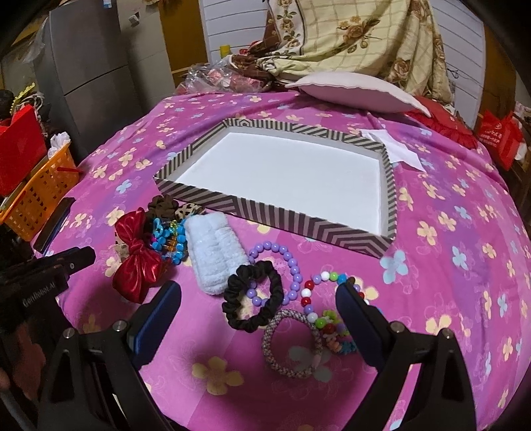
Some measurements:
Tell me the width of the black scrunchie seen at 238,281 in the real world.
About 0.056 m

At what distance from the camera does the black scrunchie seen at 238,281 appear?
About 0.170 m

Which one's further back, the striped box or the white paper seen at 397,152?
The white paper

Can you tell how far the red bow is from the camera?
About 0.190 m

